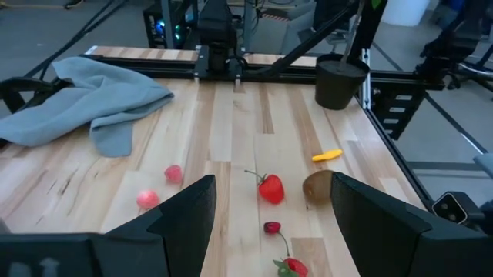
the small red strawberry at pixel (x=271, y=189) separation from fingertips	27.8 centimeters.
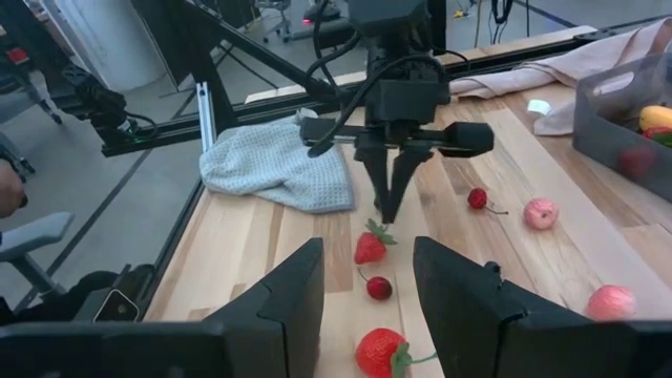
the strawberry at pixel (x=374, y=239) separation from fingertips	24.2 centimeters.
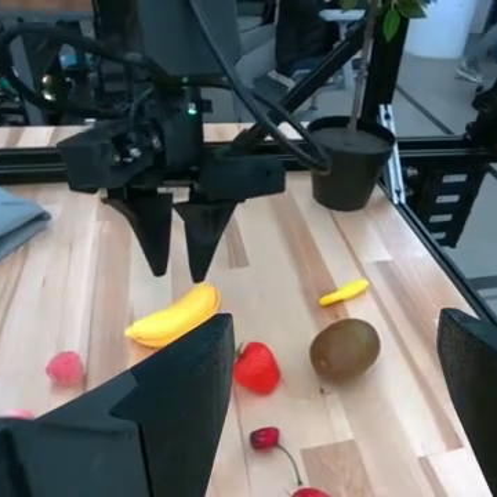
the small red strawberry at pixel (x=256, y=374) separation from fingertips	28.5 centimeters.
